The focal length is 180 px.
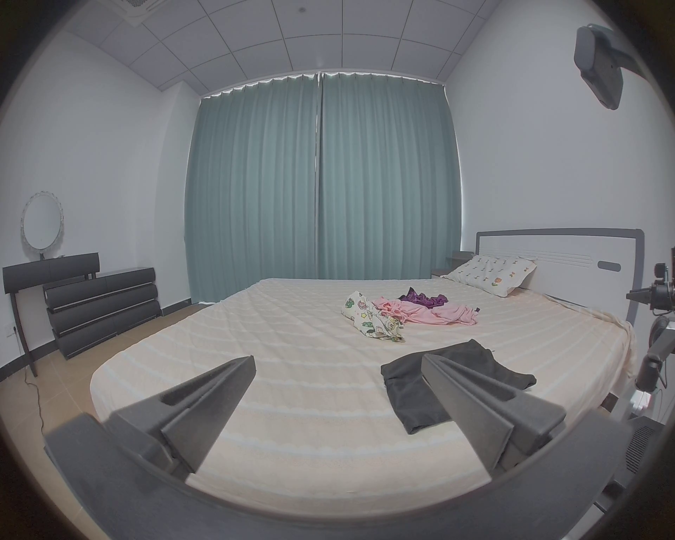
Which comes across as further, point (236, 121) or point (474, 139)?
point (236, 121)

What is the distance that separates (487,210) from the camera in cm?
134.9

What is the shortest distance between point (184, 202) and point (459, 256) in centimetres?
327.6

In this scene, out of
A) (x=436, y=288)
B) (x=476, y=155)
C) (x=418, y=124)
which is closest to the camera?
(x=436, y=288)

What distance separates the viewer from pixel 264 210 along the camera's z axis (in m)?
1.822

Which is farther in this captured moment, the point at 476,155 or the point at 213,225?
the point at 213,225

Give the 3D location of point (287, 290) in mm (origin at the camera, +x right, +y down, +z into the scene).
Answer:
(-326, 131, 1182)

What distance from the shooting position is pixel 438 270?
1870 mm

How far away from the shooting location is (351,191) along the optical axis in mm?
1785

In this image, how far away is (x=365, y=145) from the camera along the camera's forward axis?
1714 mm

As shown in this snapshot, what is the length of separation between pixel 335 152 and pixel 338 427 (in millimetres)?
2113

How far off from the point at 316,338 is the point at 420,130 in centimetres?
236.8

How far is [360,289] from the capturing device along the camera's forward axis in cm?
121.8

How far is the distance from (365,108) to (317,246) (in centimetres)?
169.5

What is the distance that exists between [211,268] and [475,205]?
118.27 inches

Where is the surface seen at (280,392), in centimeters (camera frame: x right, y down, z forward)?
(-11.7, 25.2, 32.3)

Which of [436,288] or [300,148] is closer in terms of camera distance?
[436,288]

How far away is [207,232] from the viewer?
1860 mm

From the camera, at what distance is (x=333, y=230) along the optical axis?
184.1 cm

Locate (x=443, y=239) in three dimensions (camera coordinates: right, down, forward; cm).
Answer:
(120.5, -35.1, 185.9)

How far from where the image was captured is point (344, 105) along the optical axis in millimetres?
1643

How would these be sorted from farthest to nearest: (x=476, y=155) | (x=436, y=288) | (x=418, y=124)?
1. (x=418, y=124)
2. (x=476, y=155)
3. (x=436, y=288)

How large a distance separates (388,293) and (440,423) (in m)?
0.896
